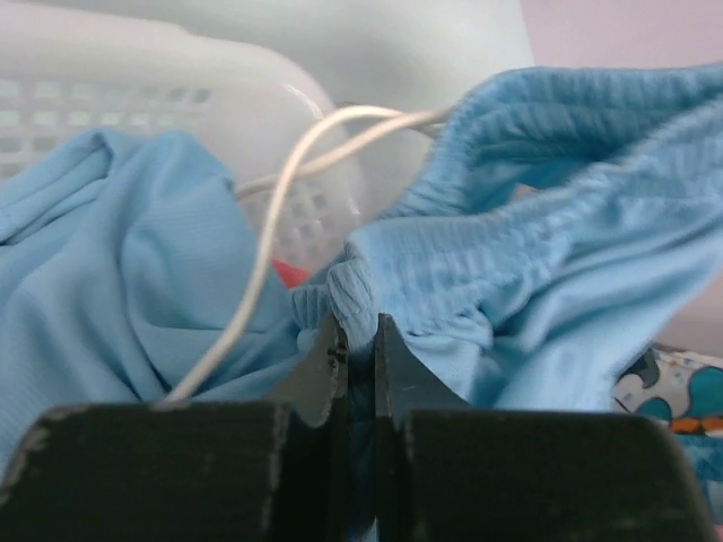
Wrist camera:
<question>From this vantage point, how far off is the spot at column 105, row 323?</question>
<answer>15.6 cm</answer>
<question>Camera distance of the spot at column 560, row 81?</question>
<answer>15.7 cm</answer>
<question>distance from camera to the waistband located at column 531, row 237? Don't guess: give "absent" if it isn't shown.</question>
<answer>15.6 cm</answer>
